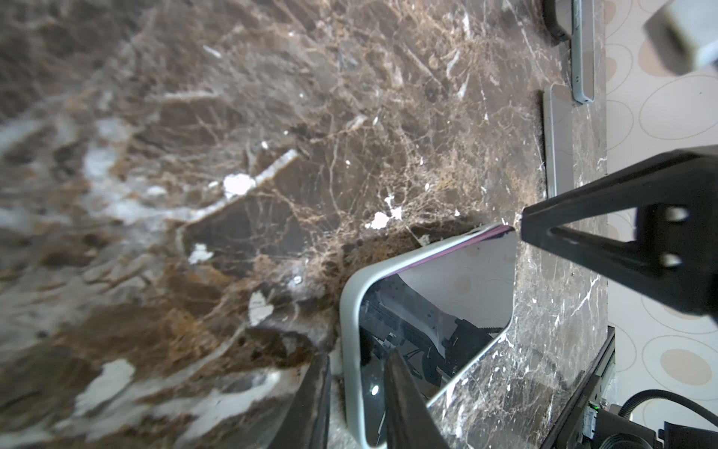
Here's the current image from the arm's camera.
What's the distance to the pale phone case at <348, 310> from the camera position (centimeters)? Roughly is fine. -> Close to 9 cm.
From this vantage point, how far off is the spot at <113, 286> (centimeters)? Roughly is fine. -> Somewhere near 6 cm.
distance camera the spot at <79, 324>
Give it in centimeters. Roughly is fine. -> 6 cm.
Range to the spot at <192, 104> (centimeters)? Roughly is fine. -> That's 7 cm.
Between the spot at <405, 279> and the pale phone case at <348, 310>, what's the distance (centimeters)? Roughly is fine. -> Approximately 3 cm.
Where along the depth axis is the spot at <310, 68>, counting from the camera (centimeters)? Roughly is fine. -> Maybe 10 cm.
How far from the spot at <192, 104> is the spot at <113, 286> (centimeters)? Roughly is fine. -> The distance is about 5 cm.
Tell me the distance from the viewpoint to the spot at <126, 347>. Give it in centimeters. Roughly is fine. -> I'd estimate 7 cm.
